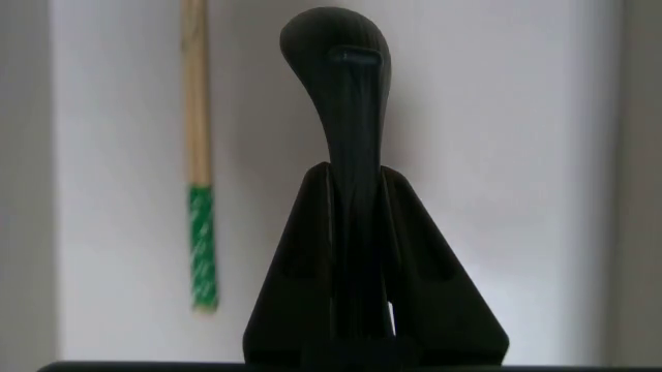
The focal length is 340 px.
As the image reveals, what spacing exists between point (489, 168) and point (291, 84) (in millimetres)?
129

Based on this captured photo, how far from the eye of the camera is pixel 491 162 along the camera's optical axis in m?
0.201

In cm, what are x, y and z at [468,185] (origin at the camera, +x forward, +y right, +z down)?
(20.5, 8.4, 0.1)

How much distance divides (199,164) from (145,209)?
44 millimetres

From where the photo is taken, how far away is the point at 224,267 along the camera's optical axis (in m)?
0.212

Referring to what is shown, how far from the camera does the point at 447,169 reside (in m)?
0.204

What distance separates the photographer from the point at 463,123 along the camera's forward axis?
0.197 m

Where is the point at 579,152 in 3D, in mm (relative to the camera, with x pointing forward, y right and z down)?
(192, 144, -18)

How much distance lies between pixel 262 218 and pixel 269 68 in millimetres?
91

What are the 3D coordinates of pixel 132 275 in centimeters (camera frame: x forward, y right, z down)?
(21.2, -12.4, 5.8)

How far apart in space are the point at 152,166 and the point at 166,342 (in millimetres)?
114

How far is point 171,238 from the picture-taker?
212 mm

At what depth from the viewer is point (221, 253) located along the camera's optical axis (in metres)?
0.211

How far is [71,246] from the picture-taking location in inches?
8.32

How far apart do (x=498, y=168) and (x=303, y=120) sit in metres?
0.119

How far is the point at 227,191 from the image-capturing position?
0.210m

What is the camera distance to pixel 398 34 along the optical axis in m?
0.192

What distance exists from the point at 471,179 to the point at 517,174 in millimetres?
26
